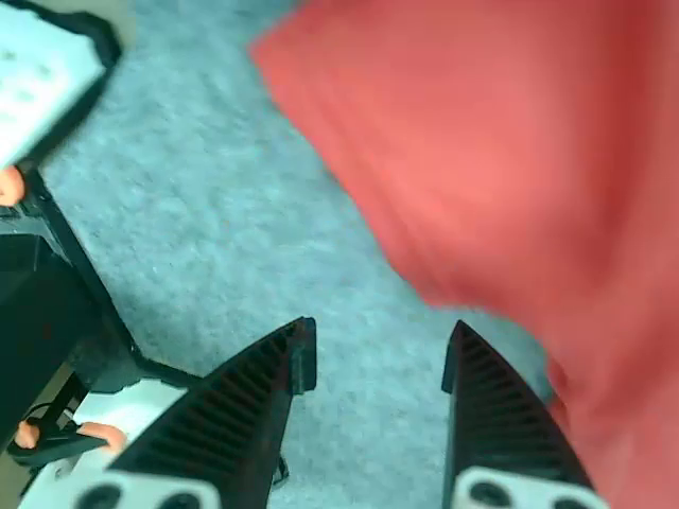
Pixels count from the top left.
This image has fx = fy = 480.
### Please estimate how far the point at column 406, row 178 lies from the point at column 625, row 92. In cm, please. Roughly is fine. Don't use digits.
six centimetres

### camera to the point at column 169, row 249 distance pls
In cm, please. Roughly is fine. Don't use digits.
eighteen centimetres

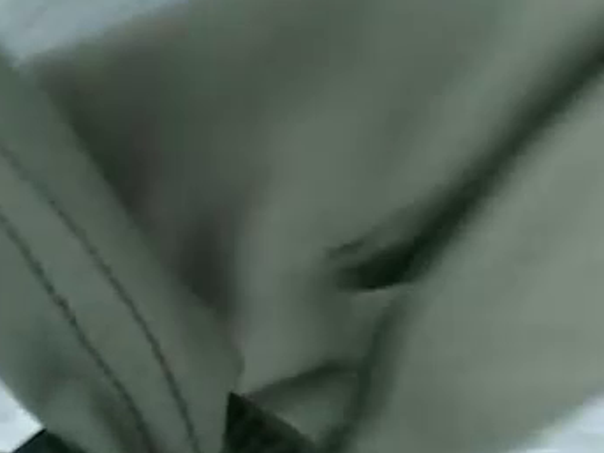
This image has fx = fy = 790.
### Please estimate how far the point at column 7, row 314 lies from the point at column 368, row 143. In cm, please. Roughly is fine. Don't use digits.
eleven centimetres

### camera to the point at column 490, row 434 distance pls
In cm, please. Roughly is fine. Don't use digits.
twenty-one centimetres

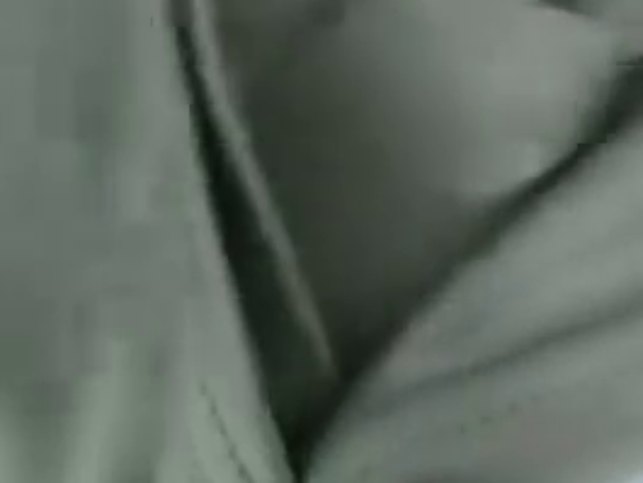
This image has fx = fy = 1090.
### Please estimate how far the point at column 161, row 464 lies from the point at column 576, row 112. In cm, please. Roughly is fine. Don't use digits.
seven centimetres

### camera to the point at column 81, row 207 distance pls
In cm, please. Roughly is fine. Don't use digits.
fourteen centimetres

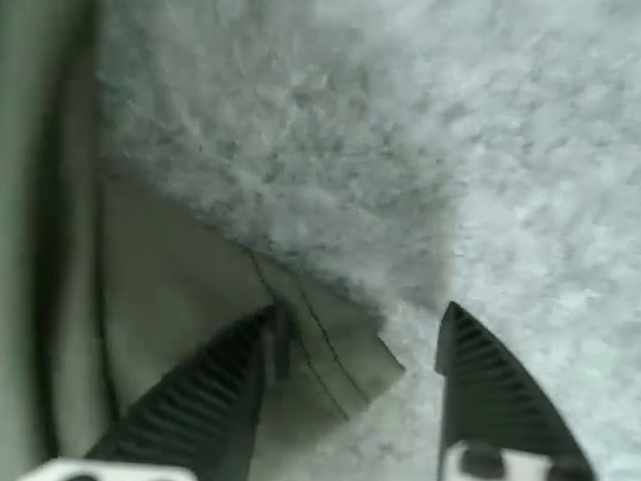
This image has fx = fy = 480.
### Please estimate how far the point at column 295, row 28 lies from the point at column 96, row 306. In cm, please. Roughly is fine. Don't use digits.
eight centimetres

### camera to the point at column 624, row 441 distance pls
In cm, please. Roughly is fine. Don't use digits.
fourteen centimetres

